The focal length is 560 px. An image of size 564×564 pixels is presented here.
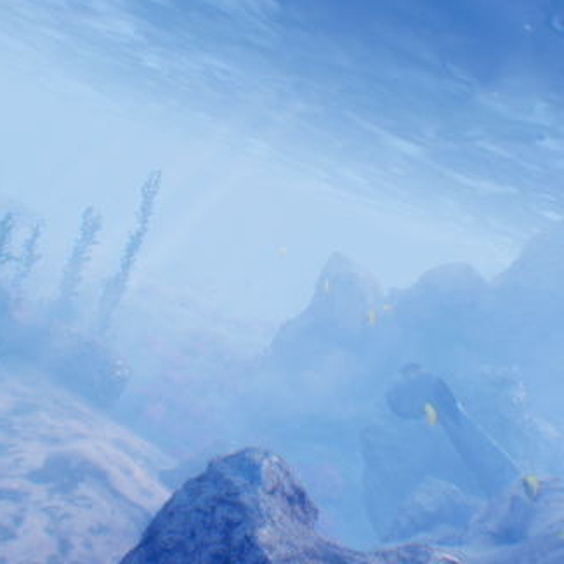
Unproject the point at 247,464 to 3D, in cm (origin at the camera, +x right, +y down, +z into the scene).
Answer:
(-48, 251, 808)

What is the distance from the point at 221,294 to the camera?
5115cm

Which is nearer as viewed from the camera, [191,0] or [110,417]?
[191,0]

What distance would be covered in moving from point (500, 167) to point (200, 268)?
47.6 m

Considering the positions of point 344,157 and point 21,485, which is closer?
point 21,485

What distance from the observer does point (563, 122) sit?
15800 millimetres

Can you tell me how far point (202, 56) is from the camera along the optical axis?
73.7 feet

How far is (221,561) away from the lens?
666 centimetres

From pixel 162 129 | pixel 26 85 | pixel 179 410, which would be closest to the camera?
pixel 179 410

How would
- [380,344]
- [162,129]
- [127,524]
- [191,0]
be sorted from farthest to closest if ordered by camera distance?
1. [162,129]
2. [380,344]
3. [191,0]
4. [127,524]

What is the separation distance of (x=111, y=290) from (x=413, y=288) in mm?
14384

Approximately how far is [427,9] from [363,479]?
609 inches

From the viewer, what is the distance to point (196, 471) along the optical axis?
1652cm

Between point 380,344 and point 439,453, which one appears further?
point 380,344

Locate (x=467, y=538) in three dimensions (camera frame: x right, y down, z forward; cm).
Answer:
(393, 534, 1227)

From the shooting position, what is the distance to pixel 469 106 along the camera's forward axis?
17250mm

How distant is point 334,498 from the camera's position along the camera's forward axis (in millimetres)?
21442

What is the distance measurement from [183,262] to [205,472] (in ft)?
148

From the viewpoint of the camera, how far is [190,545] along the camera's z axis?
6.95 m

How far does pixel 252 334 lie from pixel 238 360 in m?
7.86

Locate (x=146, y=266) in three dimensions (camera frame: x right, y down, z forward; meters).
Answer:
(-11.51, -1.55, 47.48)

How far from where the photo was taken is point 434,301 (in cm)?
2600

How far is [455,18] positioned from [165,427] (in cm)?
1801
